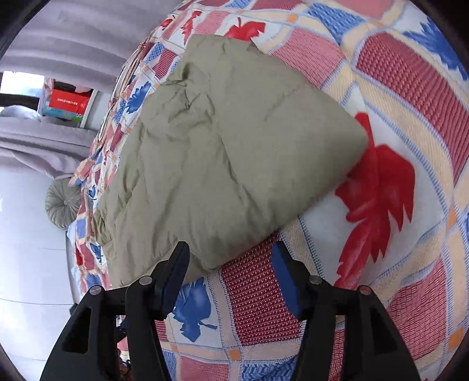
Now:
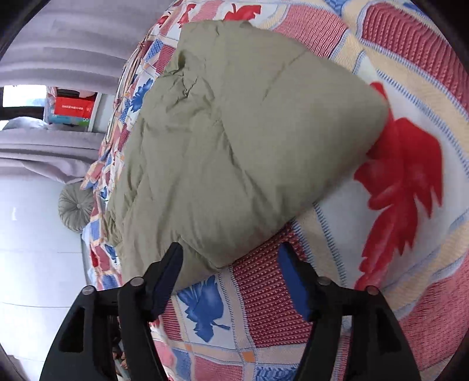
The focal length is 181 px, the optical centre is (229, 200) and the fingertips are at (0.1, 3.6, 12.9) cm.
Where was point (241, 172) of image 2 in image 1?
[238, 185]
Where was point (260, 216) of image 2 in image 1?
[252, 224]
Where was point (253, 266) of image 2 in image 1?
[240, 269]
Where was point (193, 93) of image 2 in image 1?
[196, 107]
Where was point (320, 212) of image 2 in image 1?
[304, 223]
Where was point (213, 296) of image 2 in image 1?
[201, 297]
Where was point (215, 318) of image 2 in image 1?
[202, 318]
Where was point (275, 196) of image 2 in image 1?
[267, 208]
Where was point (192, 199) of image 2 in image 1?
[191, 206]
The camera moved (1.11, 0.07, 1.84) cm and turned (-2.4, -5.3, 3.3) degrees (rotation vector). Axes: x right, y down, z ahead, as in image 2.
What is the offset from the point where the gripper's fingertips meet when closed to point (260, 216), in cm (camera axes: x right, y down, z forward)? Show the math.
In image 1: (252, 224)
Lens distortion: small
With the camera's turn undone = (252, 224) rotated by (2.4, 5.3, -3.3) degrees = (270, 215)
Disparity in x = 270 - 260 = 10 px
Pixels from centre = 270 - 229 = 41 px
Depth = (focal length * move right - pixels from centre * move ahead) / disparity = (181 * 1.11 - 41 * 1.84) / 10 = (200.91 - 75.44) / 10 = 125.47 / 10 = 12.5 cm
Right of the camera = (x - centre x) * depth / focal length = (260 - 229) * 12.5 / 181 = 2.1 cm
Down from the camera = (y - centre y) * depth / focal length = (216 - 200) * 12.5 / 181 = 1.1 cm
Offset = (right, down, depth) - fingertips = (2.1, 1.1, 12.5) - (0.1, 3.6, 12.9) = (2.0, -2.5, -0.4) cm
Would the fingertips close on that exact spot? no
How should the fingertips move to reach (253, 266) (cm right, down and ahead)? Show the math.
In image 1: (240, 269)
Lens distortion: small
With the camera's turn undone = (240, 269) rotated by (2.4, 5.3, -3.3) degrees = (260, 260)
Disparity in x = 260 - 253 = 7 px, too small to triangulate
Estimated depth ≈ 17.3 cm
Right of the camera ≈ 2.4 cm
Down from the camera ≈ 6.7 cm
Offset = (right, down, depth) - fingertips = (2.4, 6.7, 17.3) - (0.1, 3.6, 12.9) = (2.3, 3.1, 4.4) cm
Would the fingertips close on that exact spot? no
